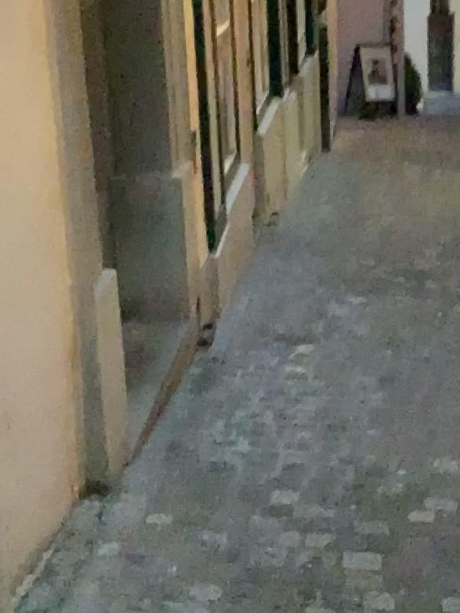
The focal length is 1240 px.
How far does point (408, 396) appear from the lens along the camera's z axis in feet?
13.9

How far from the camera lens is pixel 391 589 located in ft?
9.42

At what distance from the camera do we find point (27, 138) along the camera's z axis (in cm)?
297

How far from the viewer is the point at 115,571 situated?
297cm

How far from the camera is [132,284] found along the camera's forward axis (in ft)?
14.3

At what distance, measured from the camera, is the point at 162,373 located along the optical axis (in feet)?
14.4

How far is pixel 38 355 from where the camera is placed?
3073 mm

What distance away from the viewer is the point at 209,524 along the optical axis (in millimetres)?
3232
